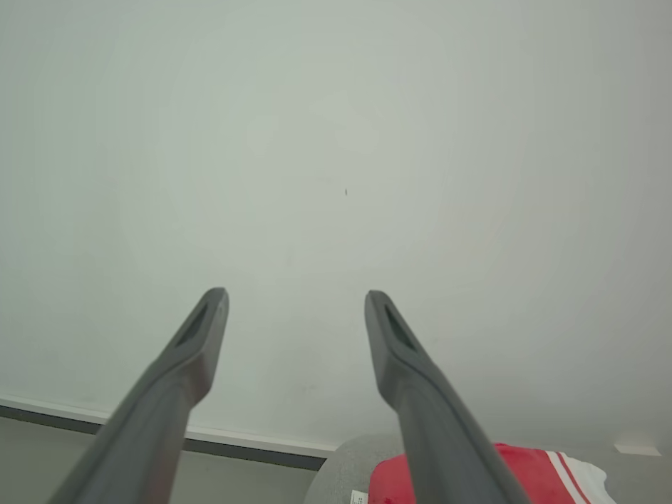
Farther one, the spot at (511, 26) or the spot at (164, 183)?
the spot at (164, 183)

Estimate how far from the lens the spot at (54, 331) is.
0.643 m

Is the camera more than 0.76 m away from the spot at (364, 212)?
nope

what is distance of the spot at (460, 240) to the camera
0.545 m

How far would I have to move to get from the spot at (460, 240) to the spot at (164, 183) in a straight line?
0.471 m

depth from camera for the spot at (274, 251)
0.568 m

